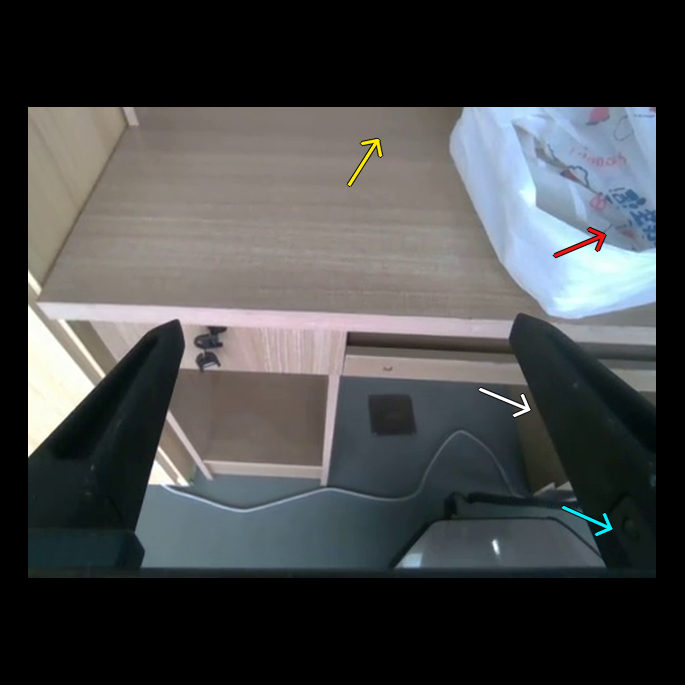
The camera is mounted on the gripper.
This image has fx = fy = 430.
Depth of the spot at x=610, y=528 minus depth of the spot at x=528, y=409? -0.985 m
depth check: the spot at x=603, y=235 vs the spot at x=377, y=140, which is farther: the spot at x=377, y=140
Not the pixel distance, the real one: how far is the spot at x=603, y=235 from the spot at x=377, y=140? 0.293 m
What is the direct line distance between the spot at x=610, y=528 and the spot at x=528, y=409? 1.065 m
